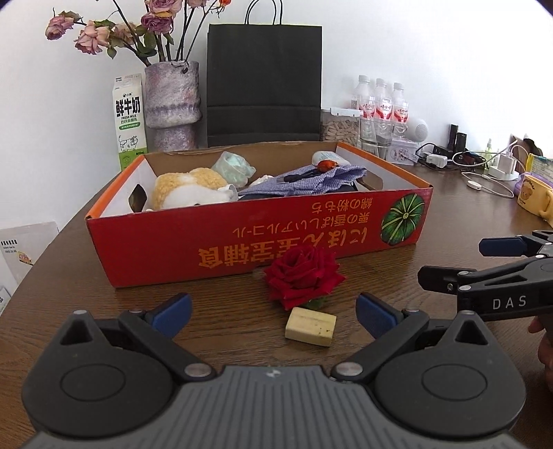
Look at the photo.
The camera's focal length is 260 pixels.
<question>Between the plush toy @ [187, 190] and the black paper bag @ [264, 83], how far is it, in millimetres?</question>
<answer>374 mm</answer>
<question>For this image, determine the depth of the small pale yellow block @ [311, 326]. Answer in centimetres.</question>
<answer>15.9 cm</answer>
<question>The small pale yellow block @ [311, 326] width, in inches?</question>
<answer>1.2 in</answer>
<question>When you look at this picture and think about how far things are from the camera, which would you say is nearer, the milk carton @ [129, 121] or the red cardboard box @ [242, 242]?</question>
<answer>The red cardboard box</answer>
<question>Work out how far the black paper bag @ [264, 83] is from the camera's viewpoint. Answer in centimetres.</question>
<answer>49.6 cm</answer>
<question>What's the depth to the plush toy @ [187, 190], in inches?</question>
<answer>10.1 in</answer>
